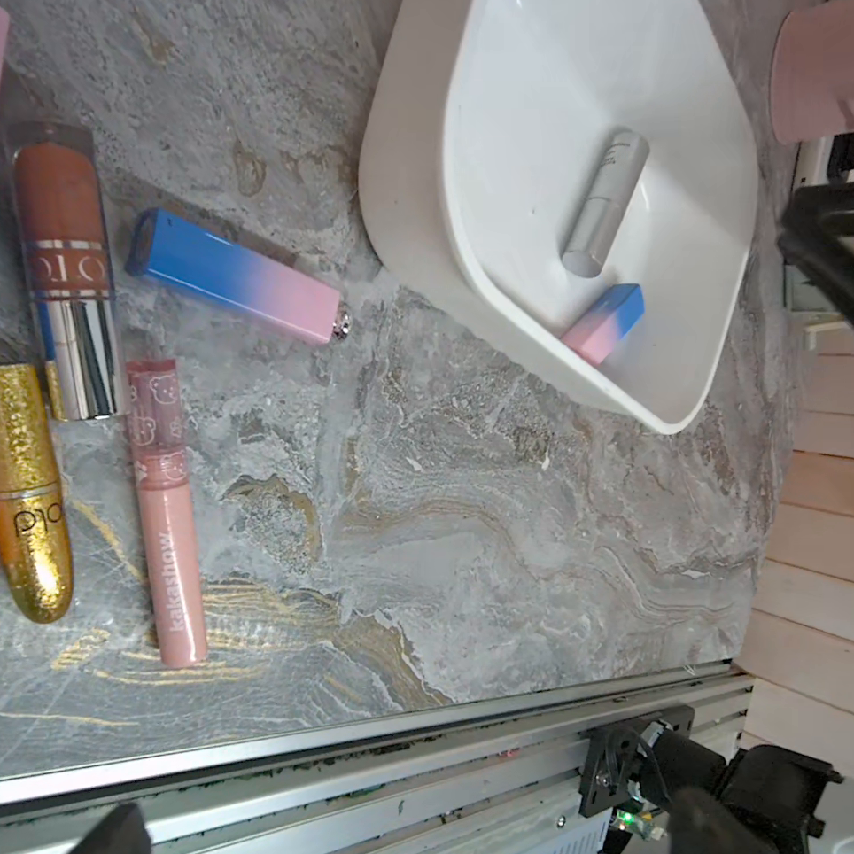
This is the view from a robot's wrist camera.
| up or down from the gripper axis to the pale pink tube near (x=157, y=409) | Up |
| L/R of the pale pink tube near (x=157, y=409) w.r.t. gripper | Left |
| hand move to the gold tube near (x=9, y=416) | Left by 0.111 m, then up by 0.029 m, then forward by 0.093 m |
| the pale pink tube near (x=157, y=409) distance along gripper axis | 0.119 m |
